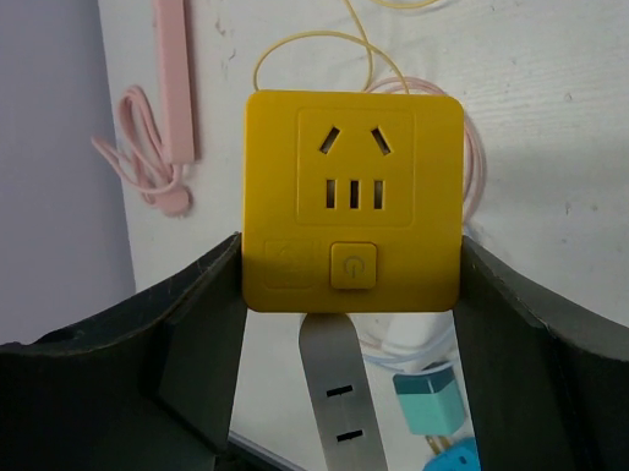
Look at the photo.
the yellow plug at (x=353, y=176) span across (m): 0.06
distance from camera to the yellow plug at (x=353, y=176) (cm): 13
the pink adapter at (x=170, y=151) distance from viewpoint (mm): 528
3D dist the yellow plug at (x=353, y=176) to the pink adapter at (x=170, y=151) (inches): 18
